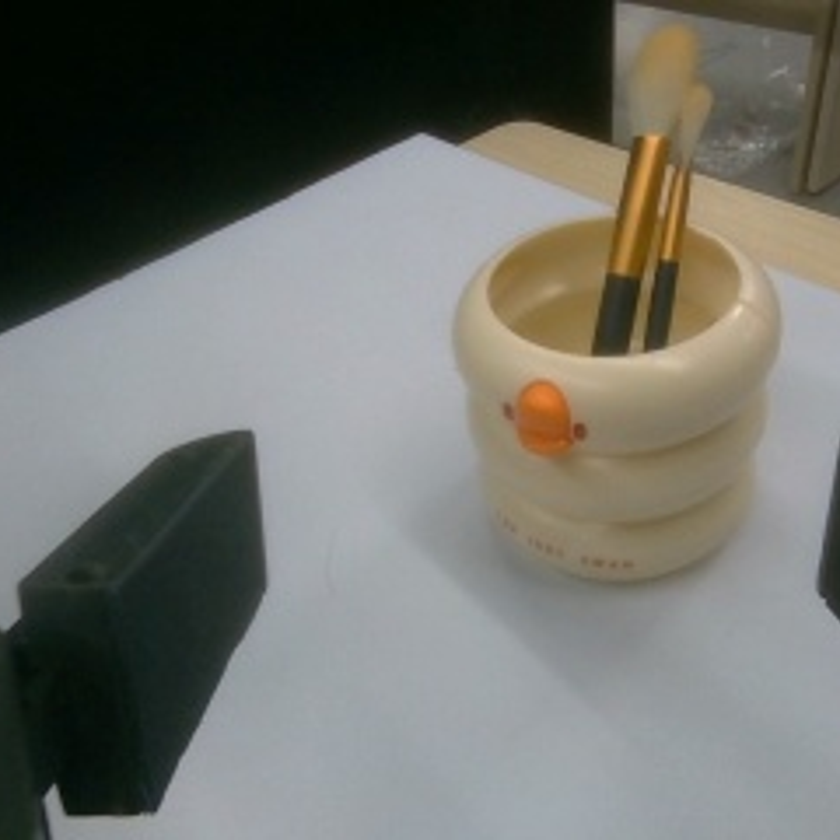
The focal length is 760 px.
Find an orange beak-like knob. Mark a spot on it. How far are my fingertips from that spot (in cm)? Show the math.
Where the fingertips would meet: at (531, 465), depth: about 11.2 cm
Orange beak-like knob: at (537, 418), depth: about 21.4 cm
Ahead = object depth - fingertip depth = 21.4 - 11.2 = 10.2 cm
Right of the fingertips: about 1.0 cm
Down from the fingertips: about -0.7 cm
Distance = sqrt(ahead^2 + right^2 + down^2) = sqrt(10.2^2 + 1.0^2 + (-0.7)^2) = 10.3 cm
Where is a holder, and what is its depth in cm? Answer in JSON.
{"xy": [614, 421], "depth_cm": 21.1}
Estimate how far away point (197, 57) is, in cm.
74.7
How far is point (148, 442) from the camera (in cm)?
36.2
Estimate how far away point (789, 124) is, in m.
1.812
